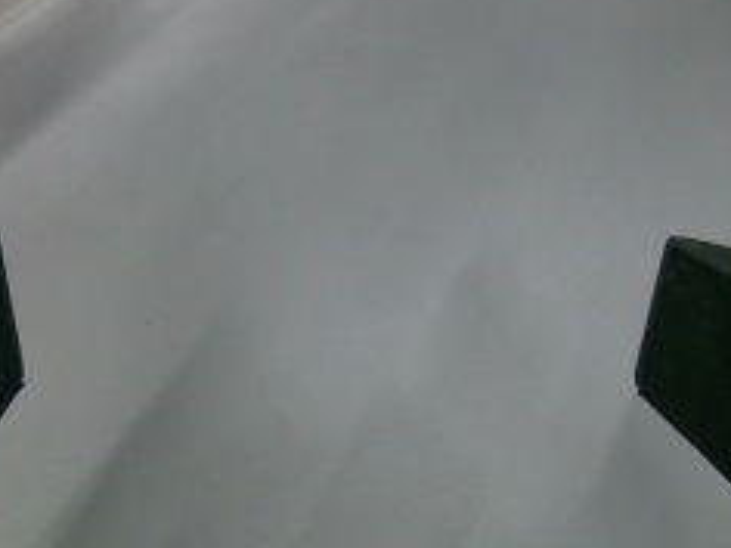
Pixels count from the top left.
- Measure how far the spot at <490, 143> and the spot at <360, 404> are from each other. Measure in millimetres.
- 71 millimetres
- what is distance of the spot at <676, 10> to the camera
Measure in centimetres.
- 19.0 centimetres
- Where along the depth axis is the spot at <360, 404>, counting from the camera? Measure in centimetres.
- 12.9 centimetres
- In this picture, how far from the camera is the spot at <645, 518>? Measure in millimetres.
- 123 millimetres
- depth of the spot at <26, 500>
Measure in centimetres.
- 11.4 centimetres
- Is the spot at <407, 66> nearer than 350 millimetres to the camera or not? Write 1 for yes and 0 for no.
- 1
